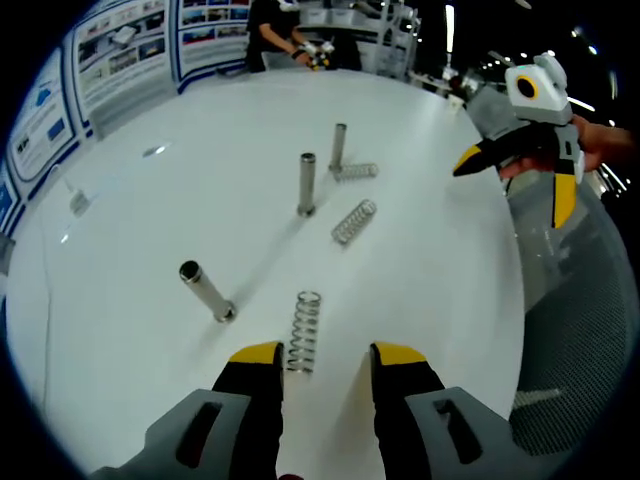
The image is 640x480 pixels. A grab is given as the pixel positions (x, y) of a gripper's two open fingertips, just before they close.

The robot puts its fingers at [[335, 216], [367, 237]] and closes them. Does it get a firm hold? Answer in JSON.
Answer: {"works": true}

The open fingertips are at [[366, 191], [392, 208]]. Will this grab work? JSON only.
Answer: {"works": false, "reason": "misses"}

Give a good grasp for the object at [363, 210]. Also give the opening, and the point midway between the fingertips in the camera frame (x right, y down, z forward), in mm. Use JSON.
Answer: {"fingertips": [[337, 213], [371, 234]], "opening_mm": 36, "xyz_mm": [27, -18, 183]}

